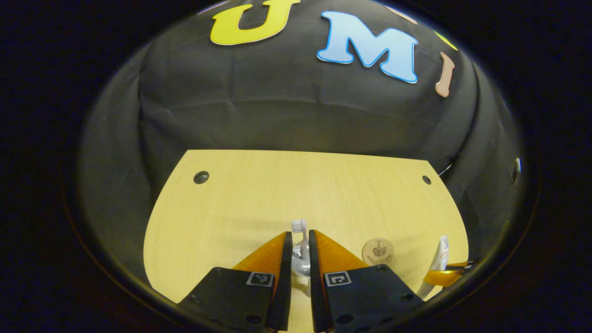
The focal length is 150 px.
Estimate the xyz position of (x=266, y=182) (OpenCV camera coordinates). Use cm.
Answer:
(-8.9, 4.7, 43.3)

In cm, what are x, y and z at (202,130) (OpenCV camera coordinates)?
(-41.7, -19.4, 54.5)

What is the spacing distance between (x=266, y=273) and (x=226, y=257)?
277 millimetres

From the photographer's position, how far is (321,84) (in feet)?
1.47

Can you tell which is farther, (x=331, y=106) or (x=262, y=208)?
(x=331, y=106)

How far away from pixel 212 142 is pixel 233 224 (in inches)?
17.76

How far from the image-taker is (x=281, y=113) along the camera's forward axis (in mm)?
517

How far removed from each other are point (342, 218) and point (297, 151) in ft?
1.06

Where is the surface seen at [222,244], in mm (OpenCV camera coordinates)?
(-174, 203, 277)

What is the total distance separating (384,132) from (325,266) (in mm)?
647

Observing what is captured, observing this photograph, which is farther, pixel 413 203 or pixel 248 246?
pixel 413 203

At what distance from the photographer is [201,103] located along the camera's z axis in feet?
1.54

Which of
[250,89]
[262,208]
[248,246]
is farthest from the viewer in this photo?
[250,89]

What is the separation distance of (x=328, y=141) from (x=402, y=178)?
35.4cm

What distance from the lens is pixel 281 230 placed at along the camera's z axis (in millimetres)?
326

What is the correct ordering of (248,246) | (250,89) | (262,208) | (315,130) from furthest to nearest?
(315,130) → (250,89) → (262,208) → (248,246)

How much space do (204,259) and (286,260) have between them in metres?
0.30

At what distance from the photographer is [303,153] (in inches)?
21.68

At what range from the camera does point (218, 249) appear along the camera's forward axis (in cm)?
26.4

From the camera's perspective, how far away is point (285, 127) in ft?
1.81

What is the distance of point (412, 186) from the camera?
446mm

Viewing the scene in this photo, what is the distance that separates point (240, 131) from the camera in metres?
0.56

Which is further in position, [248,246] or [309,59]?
[309,59]
